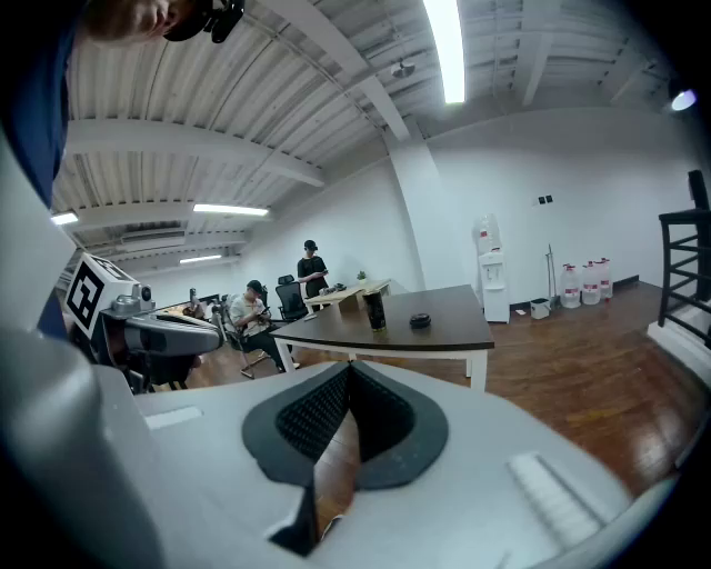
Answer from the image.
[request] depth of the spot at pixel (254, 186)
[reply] 2.46 m.
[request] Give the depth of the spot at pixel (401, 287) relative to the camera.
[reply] 2.50 m.
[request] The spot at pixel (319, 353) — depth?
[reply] 2.16 m.
